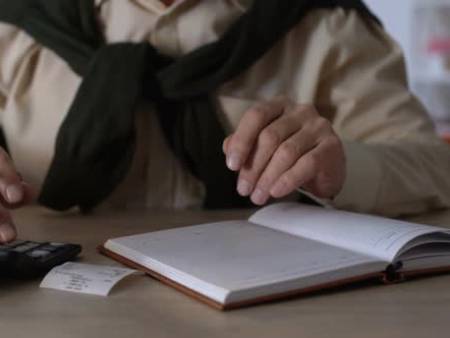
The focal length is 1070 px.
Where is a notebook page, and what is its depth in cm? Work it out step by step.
Location: (235, 258)
Opposite edges: (105, 245), (384, 264)
Size in the image = sqrt((384 - 105)^2 + (264 - 245)^2) = 280 px
Physical size: about 19.1 cm
Depth = focal length * physical size / size in the image = 1070 * 19.1 / 280 = 73.0 cm
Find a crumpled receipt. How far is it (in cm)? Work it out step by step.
Location: (86, 278)
Opposite edges: (42, 281), (142, 273)
Size in the image = sqrt((142 - 42)^2 + (281 - 273)^2) = 100 px
Physical size: about 6.7 cm
Depth = focal length * physical size / size in the image = 1070 * 6.7 / 100 = 71.7 cm
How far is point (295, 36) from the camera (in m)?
1.08
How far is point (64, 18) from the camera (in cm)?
106.0
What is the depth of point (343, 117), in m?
1.06
